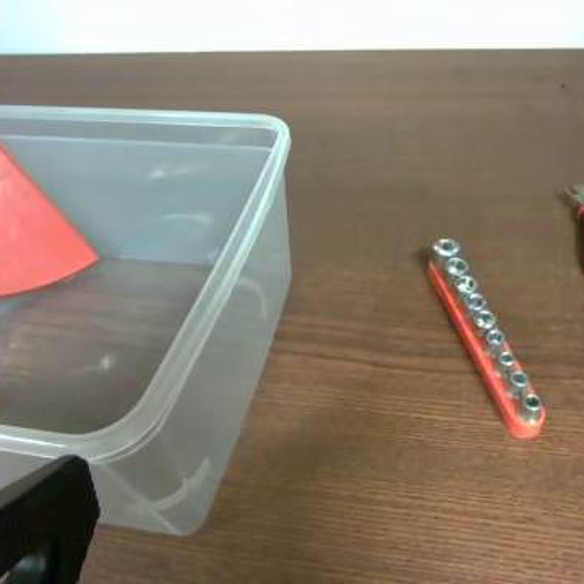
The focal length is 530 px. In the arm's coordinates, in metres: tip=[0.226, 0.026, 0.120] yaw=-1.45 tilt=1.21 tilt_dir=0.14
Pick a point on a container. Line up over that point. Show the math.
Container: pixel (96, 367)
Where the gripper would land: below the image
Offset right in the image ≈ -0.141 m
Offset up in the image ≈ 0.130 m
Image right, in the arm's axes = (cos(yaw), sin(yaw)) = (cos(-1.45), sin(-1.45)) = (0.121, -0.993)
Image up, in the arm's axes = (-sin(yaw), cos(yaw)) = (0.993, 0.121)
Move = offset right × image right + offset up × image up = -0.141 × (0.121, -0.993) + 0.130 × (0.993, 0.121) = (0.112, 0.156) m
Goal = tip + move = (0.226, 0.026) + (0.112, 0.156) = (0.338, 0.182) m
Length of the move = √(0.112² + 0.156²) = 0.192 m
Lined up already (within 0.02 m)? 0.192 ≥ 0.02, so no
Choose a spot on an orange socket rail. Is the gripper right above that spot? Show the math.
Orange socket rail: pixel (523, 429)
Where the gripper would land: below the image
Offset right in the image ≈ 0.076 m
Offset up in the image ≈ 0.081 m
Image right, in the arm's axes = (cos(yaw), sin(yaw)) = (cos(-1.45), sin(-1.45)) = (0.121, -0.993)
Image up, in the arm's axes = (-sin(yaw), cos(yaw)) = (0.993, 0.121)
Move = offset right × image right + offset up × image up = 0.076 × (0.121, -0.993) + 0.081 × (0.993, 0.121) = (0.090, -0.066) m
Goal = tip + move = (0.226, 0.026) + (0.090, -0.066) = (0.316, -0.040) m
Length of the move = √(0.090² + (-0.066)²) = 0.112 m
Lined up (within 0.02 m)? 0.112 ≥ 0.02, so no
